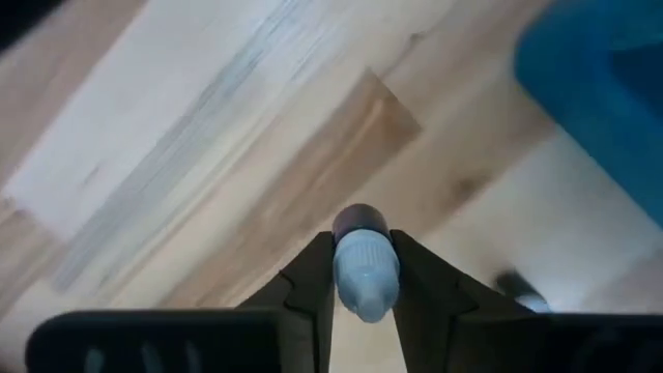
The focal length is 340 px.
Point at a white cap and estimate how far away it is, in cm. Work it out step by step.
Location: (367, 267)
Endpoints: (366, 230), (366, 321)
Size in pixels = 321 - 230 = 91 px
True size: about 2.4 cm
Distance = focal length * true size / size in pixels = 340 * 2.4 / 91 = 9.0 cm
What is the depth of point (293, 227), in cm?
18.2
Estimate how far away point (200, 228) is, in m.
0.185
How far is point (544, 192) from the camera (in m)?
0.171
